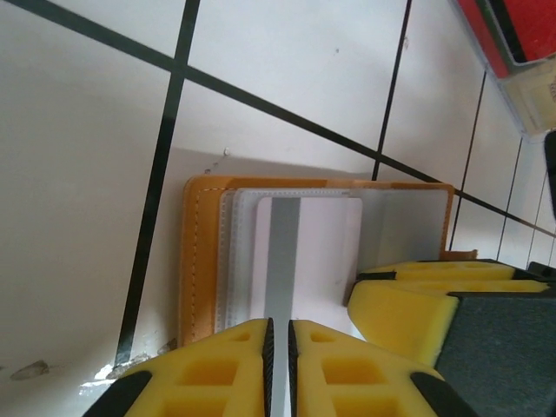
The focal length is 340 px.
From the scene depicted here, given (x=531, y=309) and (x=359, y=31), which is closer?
(x=531, y=309)

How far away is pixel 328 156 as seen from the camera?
0.14 meters

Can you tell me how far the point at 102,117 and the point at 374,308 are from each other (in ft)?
0.35

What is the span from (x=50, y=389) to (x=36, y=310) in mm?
21

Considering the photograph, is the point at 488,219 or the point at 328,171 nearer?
the point at 328,171

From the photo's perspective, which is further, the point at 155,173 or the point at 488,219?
the point at 488,219

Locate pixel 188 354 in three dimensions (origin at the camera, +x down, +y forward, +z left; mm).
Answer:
(30, 70, 18)

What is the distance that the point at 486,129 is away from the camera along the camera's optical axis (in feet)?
0.78

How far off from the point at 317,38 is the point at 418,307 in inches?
3.93

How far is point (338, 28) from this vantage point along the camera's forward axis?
0.13 metres

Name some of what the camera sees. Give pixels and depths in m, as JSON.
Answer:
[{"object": "smooth plastic card", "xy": [321, 252], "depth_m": 0.123}, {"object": "card holder", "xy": [201, 261], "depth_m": 0.099}, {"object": "glossy tiled table", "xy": [287, 78], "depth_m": 0.118}]

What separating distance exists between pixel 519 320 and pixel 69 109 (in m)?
0.13

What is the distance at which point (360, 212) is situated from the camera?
0.442 ft

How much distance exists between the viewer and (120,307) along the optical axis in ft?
0.30

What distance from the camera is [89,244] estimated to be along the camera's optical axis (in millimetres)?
85

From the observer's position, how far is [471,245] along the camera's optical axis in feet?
0.81

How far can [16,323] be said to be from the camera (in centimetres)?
7.7

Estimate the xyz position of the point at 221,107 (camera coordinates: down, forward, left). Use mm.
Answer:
(-31, 103, 16)
